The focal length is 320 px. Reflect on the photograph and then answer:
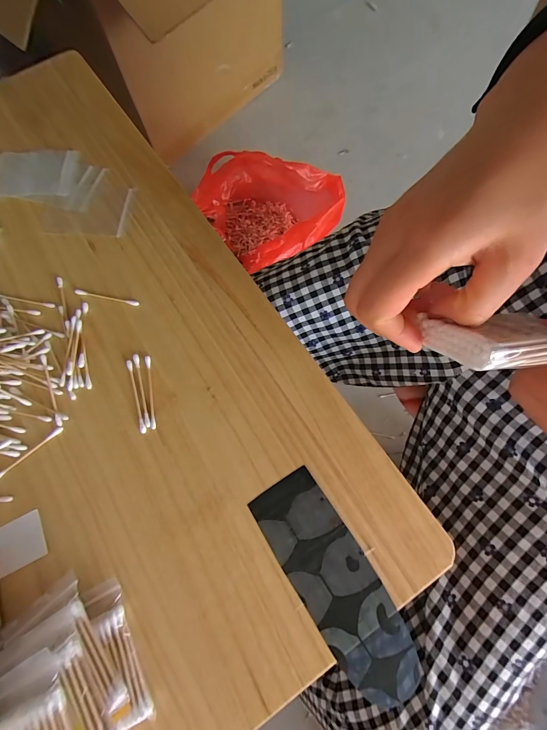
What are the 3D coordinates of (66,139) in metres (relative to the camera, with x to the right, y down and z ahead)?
(-0.267, -0.290, 0.417)

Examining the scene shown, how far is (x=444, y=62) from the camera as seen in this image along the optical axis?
1292 mm

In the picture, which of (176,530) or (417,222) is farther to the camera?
(176,530)

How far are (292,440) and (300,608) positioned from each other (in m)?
0.129

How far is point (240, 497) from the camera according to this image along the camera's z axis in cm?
27.8

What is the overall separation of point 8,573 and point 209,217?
851 millimetres

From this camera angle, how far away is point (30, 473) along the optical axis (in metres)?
0.289

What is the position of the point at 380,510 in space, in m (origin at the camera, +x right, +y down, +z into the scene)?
(0.090, 0.122, 0.271)

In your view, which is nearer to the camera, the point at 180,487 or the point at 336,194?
the point at 180,487

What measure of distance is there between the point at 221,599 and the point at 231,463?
10.3 cm

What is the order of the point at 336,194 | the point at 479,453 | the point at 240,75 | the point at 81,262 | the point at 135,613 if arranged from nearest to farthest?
the point at 135,613 → the point at 479,453 → the point at 81,262 → the point at 336,194 → the point at 240,75

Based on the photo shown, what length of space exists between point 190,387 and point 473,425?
0.886 feet

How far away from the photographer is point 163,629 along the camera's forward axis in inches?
9.83

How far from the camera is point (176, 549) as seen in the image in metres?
0.266

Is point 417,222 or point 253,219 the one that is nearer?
point 417,222

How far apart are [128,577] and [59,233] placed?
14.40 inches

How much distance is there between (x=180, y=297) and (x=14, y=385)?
17.9 cm

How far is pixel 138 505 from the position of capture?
0.278m

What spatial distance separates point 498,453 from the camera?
28.6 centimetres

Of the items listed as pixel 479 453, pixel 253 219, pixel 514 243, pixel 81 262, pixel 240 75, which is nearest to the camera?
pixel 514 243

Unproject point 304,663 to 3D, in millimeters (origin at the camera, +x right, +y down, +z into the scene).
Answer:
(23, 224, 243)

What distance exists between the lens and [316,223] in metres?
0.819

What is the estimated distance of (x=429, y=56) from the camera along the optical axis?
1.309 metres
